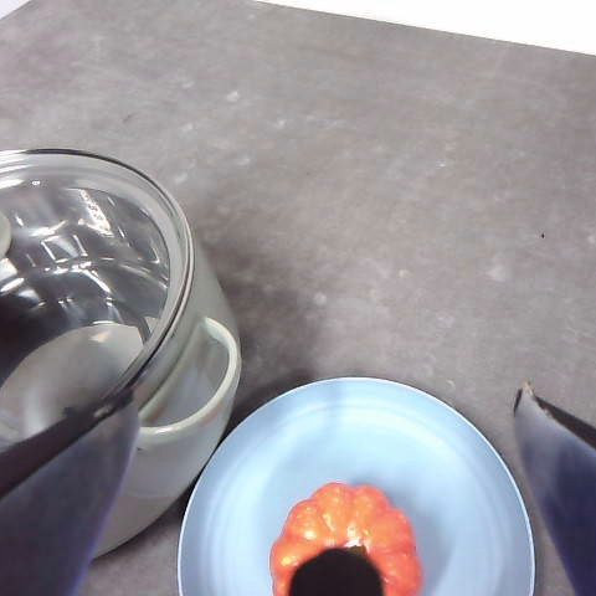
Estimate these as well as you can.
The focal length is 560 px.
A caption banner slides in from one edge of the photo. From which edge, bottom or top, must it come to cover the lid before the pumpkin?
top
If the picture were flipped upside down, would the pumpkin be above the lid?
yes
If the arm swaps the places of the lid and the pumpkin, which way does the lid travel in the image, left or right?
right
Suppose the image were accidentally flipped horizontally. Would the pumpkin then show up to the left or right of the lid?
left
